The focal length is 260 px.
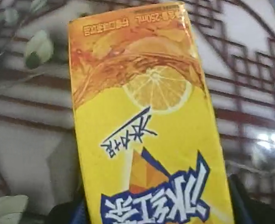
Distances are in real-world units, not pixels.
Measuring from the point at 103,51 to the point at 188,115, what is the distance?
4.4 cm

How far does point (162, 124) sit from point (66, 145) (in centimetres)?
10.3

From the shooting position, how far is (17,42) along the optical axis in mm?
204

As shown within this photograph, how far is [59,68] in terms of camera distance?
0.664 ft

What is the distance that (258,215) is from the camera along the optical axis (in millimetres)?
79

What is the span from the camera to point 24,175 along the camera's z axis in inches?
6.46

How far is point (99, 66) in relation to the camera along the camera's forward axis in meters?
0.104

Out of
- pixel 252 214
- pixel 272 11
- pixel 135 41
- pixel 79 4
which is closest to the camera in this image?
pixel 252 214

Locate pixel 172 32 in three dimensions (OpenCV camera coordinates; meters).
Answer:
(0.014, -0.033, 0.105)

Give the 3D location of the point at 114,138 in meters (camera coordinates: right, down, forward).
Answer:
(-0.009, 0.010, 0.097)

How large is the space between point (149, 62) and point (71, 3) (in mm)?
173

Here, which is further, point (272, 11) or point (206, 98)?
point (272, 11)

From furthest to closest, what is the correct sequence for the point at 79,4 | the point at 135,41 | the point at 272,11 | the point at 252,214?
1. the point at 272,11
2. the point at 79,4
3. the point at 135,41
4. the point at 252,214

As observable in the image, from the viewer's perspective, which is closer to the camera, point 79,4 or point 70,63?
point 70,63

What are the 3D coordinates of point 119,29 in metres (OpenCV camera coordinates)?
(-0.008, -0.035, 0.106)

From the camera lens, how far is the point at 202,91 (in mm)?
99

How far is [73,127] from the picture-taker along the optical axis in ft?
0.609

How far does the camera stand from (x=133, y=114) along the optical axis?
9.9 centimetres

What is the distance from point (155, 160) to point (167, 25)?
0.185ft

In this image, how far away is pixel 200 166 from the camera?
9.3 centimetres

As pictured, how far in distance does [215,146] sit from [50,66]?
15.6 centimetres

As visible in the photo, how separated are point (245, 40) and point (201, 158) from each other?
0.715ft

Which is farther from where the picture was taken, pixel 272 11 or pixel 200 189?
pixel 272 11
